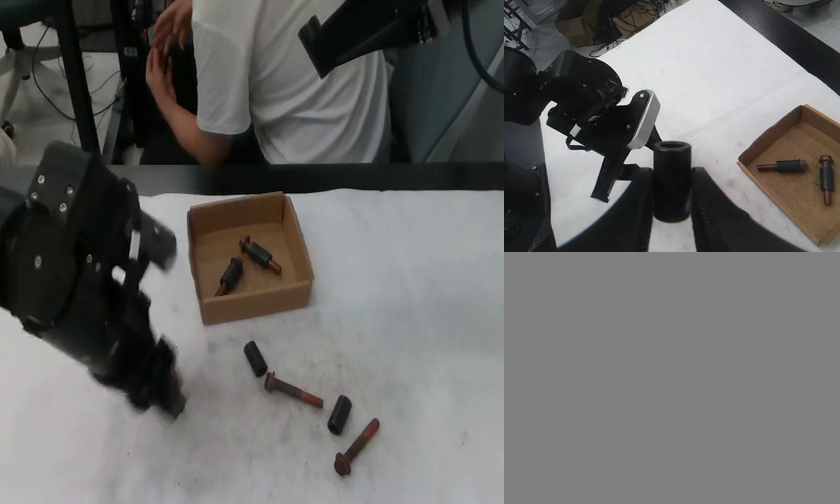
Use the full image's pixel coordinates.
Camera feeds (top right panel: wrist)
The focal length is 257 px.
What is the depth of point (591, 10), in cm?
197.6
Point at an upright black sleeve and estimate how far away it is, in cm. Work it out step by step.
Location: (672, 163)
Opposite edges: (672, 140), (672, 222)
Apparent size = 222 - 140 = 82 px
True size ≈ 3.5 cm
Distance from the camera = focal length × true size / apparent size = 257 × 3.5 / 82 = 11.0 cm
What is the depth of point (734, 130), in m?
0.498
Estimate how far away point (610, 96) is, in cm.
28.1
